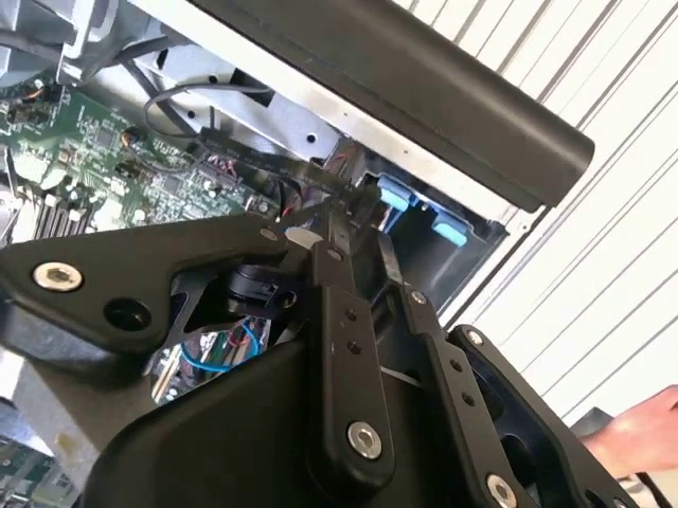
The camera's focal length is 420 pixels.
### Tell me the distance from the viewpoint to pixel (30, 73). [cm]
24.7cm from the camera.

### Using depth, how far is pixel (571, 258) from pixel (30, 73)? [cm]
41.7cm

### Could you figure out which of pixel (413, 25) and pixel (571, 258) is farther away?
Pixel (571, 258) is farther.

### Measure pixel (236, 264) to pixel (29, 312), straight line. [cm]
~4.6cm

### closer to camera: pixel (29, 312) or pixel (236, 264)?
Going with pixel (29, 312).

